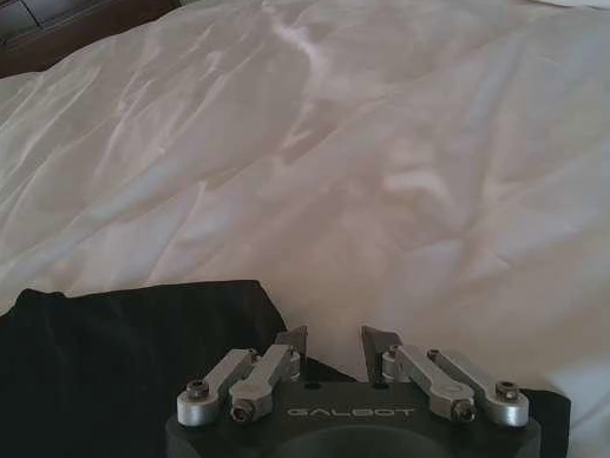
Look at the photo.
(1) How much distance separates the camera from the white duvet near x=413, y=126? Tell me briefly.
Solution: Around 0.344 m.
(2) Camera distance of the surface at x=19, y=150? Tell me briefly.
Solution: 0.664 m from the camera.
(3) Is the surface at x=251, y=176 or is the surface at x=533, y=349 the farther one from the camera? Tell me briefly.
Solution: The more distant is the surface at x=251, y=176.
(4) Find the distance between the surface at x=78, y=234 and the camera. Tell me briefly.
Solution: Looks like 0.396 m.
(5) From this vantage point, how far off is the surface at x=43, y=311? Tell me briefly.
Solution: About 0.306 m.
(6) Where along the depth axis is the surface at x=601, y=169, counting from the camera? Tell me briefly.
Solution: 0.246 m.
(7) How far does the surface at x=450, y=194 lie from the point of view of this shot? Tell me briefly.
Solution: I'd estimate 0.281 m.
